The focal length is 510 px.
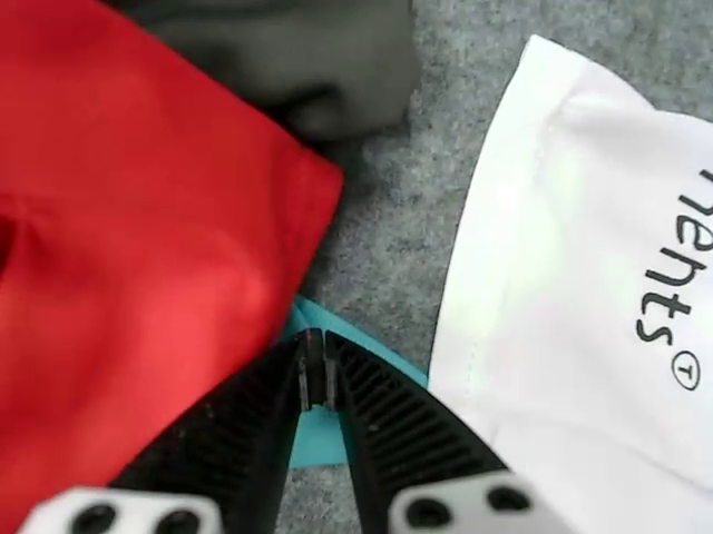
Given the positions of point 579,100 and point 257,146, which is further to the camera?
point 579,100

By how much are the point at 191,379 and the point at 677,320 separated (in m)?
0.141

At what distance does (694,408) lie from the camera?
155 mm

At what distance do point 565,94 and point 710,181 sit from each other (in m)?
0.051

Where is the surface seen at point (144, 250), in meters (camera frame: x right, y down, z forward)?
(-0.043, -0.002, 0.110)

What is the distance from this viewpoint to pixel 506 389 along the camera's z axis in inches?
5.98

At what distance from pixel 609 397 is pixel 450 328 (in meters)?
0.053

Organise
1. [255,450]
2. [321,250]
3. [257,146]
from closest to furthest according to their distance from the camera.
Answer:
[255,450], [257,146], [321,250]

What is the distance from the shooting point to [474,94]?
0.156m

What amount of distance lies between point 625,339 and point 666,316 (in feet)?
0.048

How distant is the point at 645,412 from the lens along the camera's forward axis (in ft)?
0.505

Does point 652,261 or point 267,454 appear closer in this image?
point 267,454

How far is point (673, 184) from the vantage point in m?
0.152

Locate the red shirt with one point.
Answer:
[135, 223]

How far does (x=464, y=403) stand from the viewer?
152 millimetres

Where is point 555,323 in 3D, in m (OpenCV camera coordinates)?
(0.063, 0.019, 0.152)

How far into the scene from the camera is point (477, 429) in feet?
0.500

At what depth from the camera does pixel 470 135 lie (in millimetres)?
155
